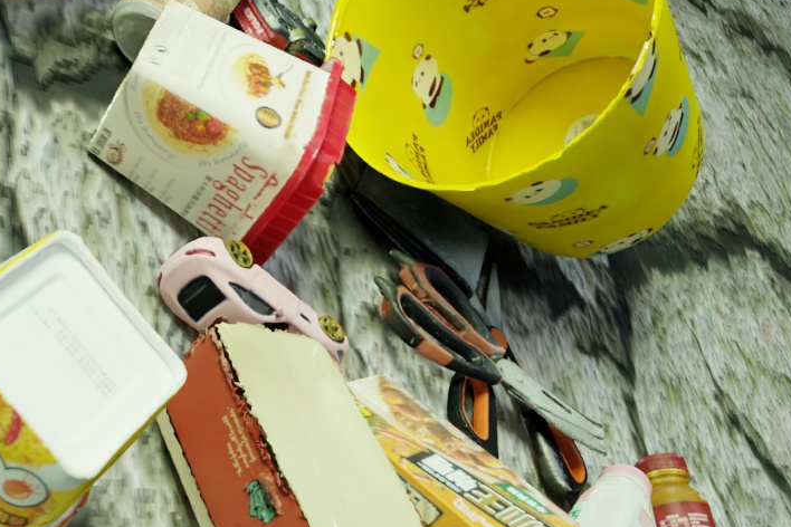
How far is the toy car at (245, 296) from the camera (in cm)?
57.8
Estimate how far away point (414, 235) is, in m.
0.772
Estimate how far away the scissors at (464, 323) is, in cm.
73.3
